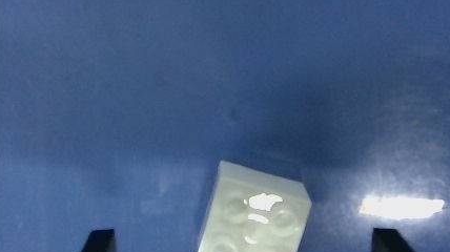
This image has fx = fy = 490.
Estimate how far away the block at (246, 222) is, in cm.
16.5
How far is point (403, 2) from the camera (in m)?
0.18
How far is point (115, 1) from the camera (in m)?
0.18
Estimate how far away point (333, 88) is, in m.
0.18
